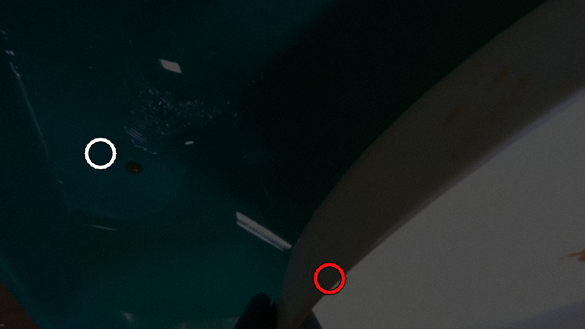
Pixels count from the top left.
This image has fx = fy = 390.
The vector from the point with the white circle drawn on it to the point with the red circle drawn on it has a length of 56 mm.
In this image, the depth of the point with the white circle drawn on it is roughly 83 mm.
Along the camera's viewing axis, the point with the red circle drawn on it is 65 mm out.
